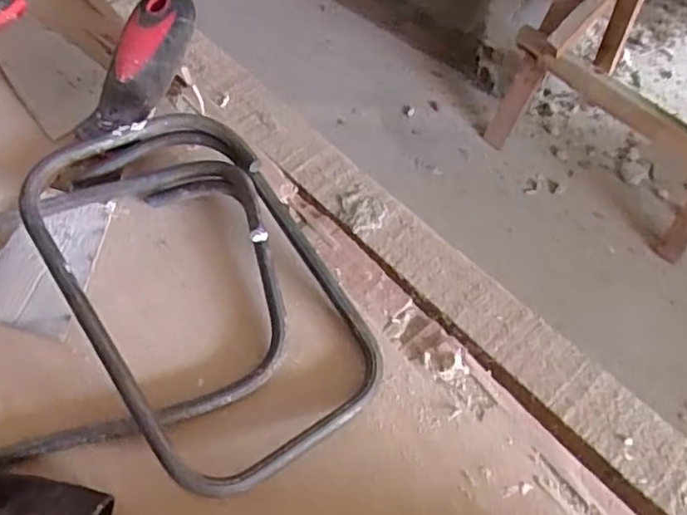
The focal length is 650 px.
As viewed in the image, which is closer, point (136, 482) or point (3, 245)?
point (136, 482)

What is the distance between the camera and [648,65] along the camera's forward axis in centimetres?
193.3

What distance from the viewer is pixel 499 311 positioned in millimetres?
312

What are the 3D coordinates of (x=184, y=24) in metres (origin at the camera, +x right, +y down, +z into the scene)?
(-0.085, -0.124, 0.344)

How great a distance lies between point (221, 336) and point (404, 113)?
151.3 cm

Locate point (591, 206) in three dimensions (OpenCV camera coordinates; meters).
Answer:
(0.597, -0.123, 1.569)

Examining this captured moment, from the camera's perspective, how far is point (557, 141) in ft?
5.830

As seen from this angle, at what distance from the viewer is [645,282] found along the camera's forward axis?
4.896ft

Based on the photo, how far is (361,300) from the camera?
29.5 centimetres

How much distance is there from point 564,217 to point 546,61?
0.371m

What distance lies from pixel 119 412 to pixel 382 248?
0.147 m

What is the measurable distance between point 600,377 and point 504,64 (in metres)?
1.625

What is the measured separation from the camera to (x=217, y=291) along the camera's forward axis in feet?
0.956

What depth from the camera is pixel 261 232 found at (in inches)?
10.78

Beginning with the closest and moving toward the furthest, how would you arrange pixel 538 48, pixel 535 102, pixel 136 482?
pixel 136 482 → pixel 538 48 → pixel 535 102

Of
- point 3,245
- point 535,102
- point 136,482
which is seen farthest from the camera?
point 535,102

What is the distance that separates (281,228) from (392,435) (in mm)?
103

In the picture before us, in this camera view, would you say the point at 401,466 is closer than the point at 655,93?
Yes

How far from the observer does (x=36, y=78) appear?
13.74 inches

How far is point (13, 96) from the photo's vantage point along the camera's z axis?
1.135 feet

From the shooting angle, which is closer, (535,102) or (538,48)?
(538,48)

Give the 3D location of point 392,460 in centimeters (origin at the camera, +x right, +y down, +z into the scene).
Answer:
(1.9, 8.1, 25.8)

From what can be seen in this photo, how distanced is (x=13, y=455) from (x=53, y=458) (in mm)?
15
